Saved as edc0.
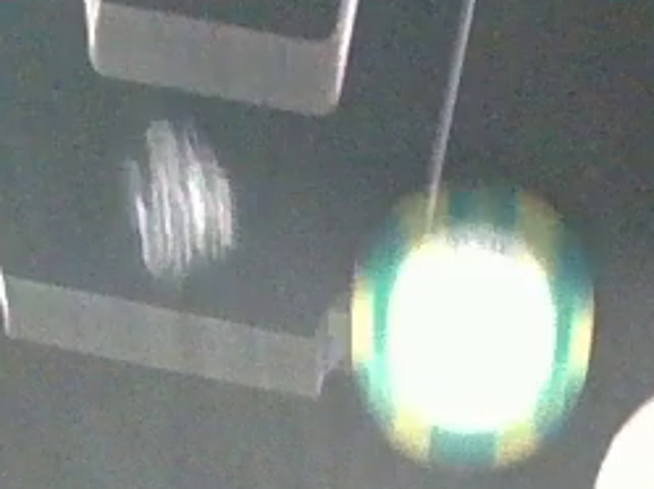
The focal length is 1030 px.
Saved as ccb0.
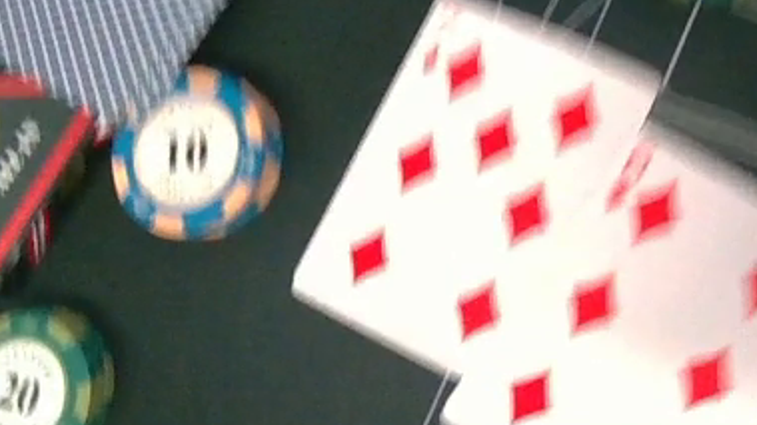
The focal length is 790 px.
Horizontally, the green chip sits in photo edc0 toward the right.
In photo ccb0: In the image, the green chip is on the left.
